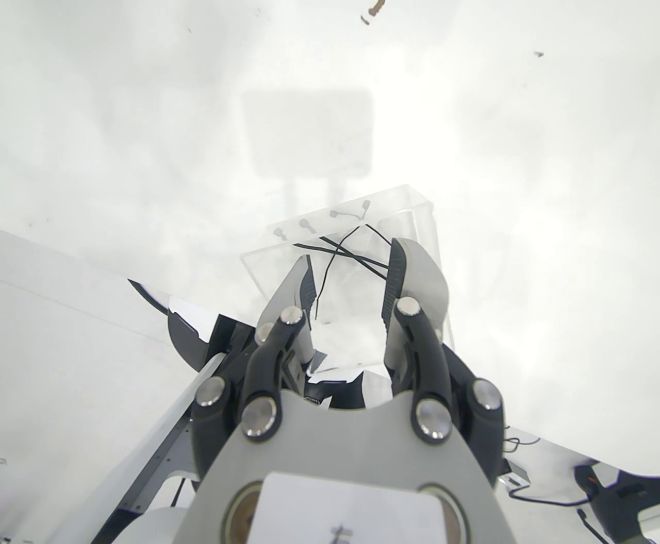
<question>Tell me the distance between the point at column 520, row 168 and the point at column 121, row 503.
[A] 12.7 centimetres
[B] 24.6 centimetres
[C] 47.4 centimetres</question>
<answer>[C]</answer>
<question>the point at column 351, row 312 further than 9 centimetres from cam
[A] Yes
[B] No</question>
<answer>[A]</answer>
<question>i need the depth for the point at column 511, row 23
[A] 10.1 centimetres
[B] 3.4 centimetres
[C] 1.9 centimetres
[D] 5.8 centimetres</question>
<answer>[A]</answer>
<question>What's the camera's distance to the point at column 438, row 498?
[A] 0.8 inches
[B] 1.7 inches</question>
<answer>[B]</answer>
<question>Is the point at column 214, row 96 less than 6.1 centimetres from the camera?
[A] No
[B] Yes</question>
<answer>[A]</answer>
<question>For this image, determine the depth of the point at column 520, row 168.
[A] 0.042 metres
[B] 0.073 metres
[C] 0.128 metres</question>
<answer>[C]</answer>
